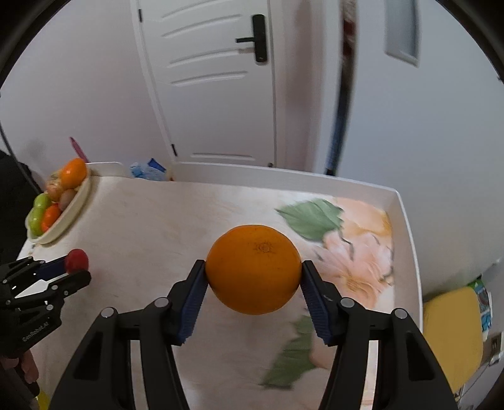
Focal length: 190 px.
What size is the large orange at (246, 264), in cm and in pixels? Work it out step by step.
Physical size ≈ 5.5 cm
Opposite edges: (213, 245), (294, 293)
Size in the image = √((294 - 213)² + (293 - 245)²) = 94 px
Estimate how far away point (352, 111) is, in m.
0.185
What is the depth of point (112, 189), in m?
0.264
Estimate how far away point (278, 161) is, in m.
1.201
